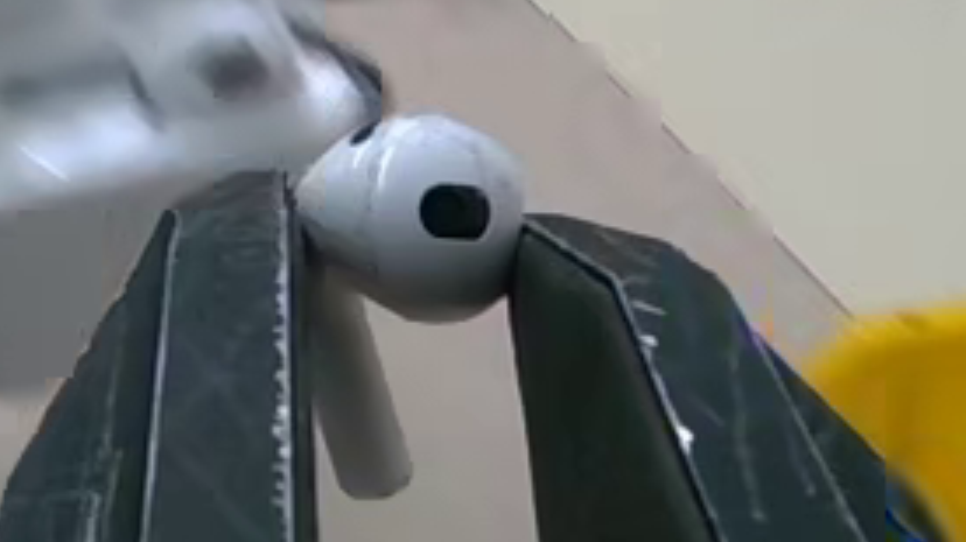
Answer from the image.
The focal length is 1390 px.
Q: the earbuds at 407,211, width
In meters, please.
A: 0.015 meters
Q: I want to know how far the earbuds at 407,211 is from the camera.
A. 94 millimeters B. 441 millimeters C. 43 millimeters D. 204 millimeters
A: A. 94 millimeters
